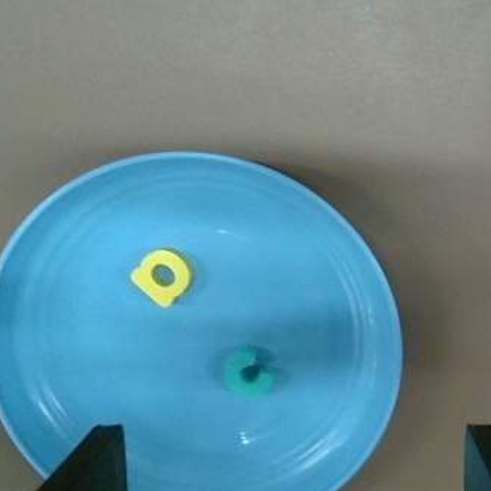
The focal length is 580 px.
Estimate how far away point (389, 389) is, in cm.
28.0
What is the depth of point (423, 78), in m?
0.271
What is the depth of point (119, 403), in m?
0.294
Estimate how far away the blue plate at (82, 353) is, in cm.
27.3
